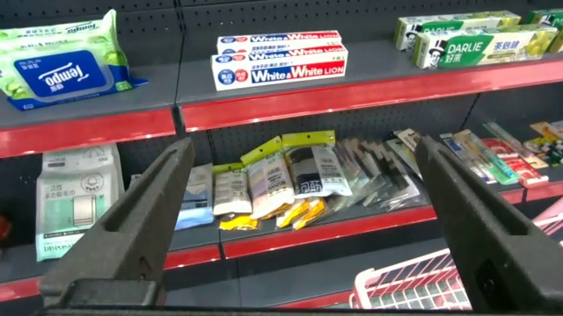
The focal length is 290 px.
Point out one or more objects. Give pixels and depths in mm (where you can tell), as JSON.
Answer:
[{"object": "toothpaste boxes", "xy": [281, 64], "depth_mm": 433}, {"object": "pink wire cart", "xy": [422, 280]}]

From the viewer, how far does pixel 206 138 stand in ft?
2.700

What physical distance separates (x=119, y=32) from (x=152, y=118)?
1.010 ft

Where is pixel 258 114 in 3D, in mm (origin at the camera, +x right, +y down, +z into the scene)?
(-31, -66, 441)

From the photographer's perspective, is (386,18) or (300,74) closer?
(300,74)

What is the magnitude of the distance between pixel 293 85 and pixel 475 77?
0.307 meters

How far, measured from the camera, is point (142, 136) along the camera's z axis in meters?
0.428

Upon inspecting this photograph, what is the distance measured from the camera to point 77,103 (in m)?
0.439

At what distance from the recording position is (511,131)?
1009 millimetres

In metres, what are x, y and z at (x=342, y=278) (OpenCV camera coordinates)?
(0.219, 0.416, 0.999)

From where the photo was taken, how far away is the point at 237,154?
88.0cm

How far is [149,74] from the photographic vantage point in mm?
498

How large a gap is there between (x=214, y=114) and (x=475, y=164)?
0.793m

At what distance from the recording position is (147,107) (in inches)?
16.58

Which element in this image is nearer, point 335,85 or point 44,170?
point 335,85

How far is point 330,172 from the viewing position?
0.729 metres

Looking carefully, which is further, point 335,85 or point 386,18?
point 386,18

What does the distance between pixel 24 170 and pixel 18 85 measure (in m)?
0.535
